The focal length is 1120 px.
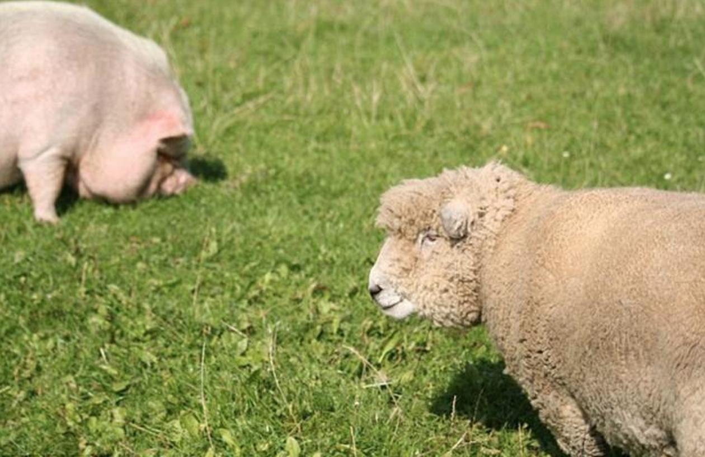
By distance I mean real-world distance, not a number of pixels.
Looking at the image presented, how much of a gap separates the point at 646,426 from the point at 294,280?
3027 millimetres

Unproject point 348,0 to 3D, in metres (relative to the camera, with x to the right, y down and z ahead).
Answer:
(-0.04, -2.44, 12.01)

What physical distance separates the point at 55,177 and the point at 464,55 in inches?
156

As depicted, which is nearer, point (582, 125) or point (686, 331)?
point (686, 331)

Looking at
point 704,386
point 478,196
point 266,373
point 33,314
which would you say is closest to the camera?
point 704,386

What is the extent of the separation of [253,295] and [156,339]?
0.65 m

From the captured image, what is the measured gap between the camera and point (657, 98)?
353 inches

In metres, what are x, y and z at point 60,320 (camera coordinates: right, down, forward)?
(-1.62, 0.51, 6.23)

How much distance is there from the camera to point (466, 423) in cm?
503

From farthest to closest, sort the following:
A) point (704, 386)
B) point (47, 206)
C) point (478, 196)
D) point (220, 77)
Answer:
point (220, 77)
point (47, 206)
point (478, 196)
point (704, 386)

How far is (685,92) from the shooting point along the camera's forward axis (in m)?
9.05

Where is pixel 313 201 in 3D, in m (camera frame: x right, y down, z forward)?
(-0.27, -0.18, 7.65)

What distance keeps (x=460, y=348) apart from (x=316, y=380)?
0.79 meters

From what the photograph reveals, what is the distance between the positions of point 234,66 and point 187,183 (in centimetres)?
251

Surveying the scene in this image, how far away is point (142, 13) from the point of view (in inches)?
472

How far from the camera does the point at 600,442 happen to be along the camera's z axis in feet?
14.1

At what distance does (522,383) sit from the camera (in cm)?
440

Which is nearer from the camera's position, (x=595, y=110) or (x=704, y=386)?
(x=704, y=386)

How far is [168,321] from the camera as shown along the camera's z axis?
607 cm

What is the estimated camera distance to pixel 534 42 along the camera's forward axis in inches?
405

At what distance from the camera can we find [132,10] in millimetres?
12102

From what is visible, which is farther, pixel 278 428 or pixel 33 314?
pixel 33 314

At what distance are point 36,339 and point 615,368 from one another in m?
3.40
